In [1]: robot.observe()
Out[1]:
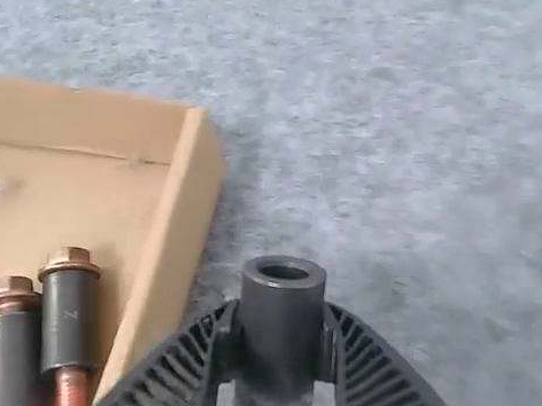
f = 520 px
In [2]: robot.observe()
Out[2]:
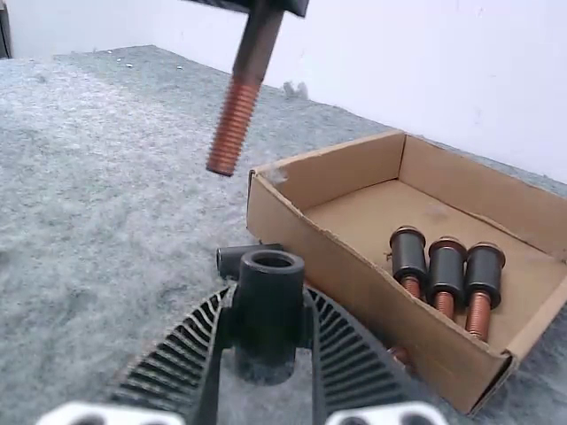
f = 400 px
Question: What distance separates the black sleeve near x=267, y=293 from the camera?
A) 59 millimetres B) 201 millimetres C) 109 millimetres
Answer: C

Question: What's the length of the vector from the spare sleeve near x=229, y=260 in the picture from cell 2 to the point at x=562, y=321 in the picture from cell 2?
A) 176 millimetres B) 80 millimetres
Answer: A

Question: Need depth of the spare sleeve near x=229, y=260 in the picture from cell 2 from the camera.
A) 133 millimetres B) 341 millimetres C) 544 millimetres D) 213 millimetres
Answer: D

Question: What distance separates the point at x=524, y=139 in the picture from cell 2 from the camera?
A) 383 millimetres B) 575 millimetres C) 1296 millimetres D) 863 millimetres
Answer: A

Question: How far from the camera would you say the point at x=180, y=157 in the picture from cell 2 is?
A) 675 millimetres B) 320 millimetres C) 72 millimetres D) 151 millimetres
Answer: B

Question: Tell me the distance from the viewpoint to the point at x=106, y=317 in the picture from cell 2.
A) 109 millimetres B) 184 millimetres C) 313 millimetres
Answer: B

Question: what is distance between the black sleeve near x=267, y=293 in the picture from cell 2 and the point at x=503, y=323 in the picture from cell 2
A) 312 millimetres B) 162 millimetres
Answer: B

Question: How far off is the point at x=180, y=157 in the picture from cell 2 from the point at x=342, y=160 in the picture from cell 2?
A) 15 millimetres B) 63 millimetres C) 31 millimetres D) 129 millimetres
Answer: D

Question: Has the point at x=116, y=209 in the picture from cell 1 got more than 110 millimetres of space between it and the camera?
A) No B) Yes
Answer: B

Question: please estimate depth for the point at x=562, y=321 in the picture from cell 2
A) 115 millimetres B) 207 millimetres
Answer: B

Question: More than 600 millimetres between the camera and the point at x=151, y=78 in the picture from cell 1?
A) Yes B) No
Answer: B

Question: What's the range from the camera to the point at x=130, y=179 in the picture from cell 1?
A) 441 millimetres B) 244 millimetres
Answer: B

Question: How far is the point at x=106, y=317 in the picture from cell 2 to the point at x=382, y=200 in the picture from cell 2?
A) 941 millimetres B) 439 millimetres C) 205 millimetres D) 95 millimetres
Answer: C

